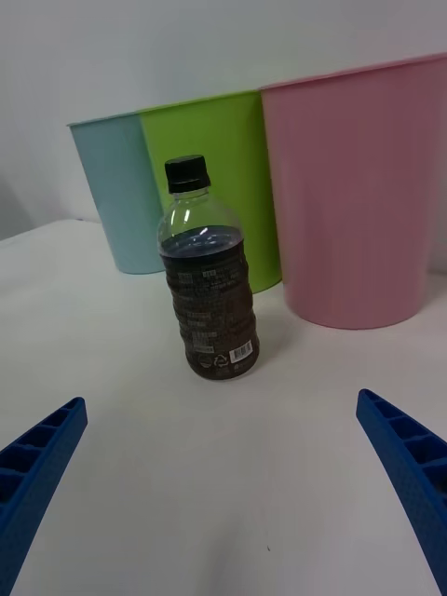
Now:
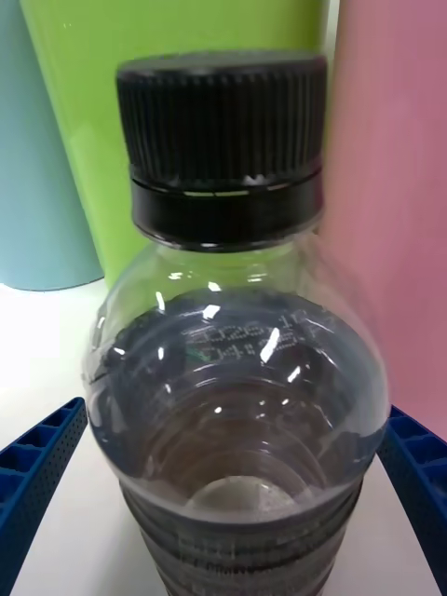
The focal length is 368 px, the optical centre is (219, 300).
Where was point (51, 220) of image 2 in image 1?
[148, 229]
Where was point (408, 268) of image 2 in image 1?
[296, 227]
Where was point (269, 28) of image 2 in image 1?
[236, 134]
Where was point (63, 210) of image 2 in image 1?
[154, 224]
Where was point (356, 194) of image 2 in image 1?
[276, 197]
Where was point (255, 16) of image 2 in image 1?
[229, 130]
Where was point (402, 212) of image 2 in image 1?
[288, 202]
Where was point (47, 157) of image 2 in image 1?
[147, 196]
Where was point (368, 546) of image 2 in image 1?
[282, 360]
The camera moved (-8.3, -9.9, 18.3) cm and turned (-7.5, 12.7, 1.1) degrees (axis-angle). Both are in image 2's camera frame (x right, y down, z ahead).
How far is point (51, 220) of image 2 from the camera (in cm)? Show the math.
In image 1: (148, 229)
Lens distortion: small
Corrected for the turn = (148, 229) rotated by (7.5, -12.7, -1.1) degrees = (51, 172)
Disparity in y = 172 - 220 = -48 px
Pixels from centre = 172 - 300 = -128 px
Depth = (focal length * move down - pixels from centre * move ahead) / disparity = (368 * (-9.9) - (-128) * 18.3) / (-48) = (-3643.2 - (-2342.4)) / (-48) = -1300.8 / (-48) = 27.1 cm
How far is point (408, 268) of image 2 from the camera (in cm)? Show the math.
In image 1: (296, 227)
Lens distortion: small
Corrected for the turn = (296, 227) rotated by (7.5, -12.7, -1.1) degrees = (213, 177)
Disparity in x = 213 - 408 = -195 px
Pixels from centre = 213 - 219 = -6 px
Depth = (focal length * move right - pixels from centre * move ahead) / disparity = (368 * (-8.3) - (-6) * 18.3) / (-195) = (-3054.4 - (-109.8)) / (-195) = -2944.6 / (-195) = 15.1 cm
